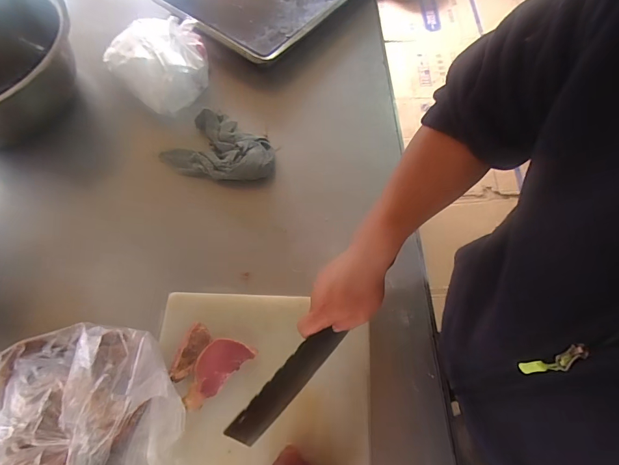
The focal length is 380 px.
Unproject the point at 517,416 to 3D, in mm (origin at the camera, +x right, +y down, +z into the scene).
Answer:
(175, 155, 317)

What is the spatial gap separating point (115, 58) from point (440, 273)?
4.108ft

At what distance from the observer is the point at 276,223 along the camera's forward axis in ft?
2.201

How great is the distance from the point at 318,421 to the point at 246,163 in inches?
17.10

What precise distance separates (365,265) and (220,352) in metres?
0.251

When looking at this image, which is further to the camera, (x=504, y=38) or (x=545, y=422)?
(x=504, y=38)

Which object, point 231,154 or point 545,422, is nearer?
point 545,422

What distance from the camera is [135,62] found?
0.728 meters

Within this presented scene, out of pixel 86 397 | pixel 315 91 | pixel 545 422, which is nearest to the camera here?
pixel 545 422

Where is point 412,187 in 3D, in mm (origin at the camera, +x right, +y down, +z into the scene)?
(115, -50, 420)

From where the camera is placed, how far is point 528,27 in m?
0.311

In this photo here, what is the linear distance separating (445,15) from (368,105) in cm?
174.5

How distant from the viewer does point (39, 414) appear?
1.363ft

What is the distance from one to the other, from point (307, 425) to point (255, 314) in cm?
17.3

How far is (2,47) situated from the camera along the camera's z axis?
2.745ft

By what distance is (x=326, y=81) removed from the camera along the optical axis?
804 mm

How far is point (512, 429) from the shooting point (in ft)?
1.086

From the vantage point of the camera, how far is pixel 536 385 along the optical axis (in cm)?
29.0

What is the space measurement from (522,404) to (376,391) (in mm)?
268

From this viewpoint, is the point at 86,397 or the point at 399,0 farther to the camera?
the point at 399,0

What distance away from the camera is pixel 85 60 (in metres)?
0.938

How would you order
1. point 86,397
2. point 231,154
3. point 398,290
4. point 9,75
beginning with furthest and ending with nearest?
point 9,75 → point 231,154 → point 398,290 → point 86,397

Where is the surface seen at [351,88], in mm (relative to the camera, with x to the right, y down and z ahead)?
(88, -301, 791)
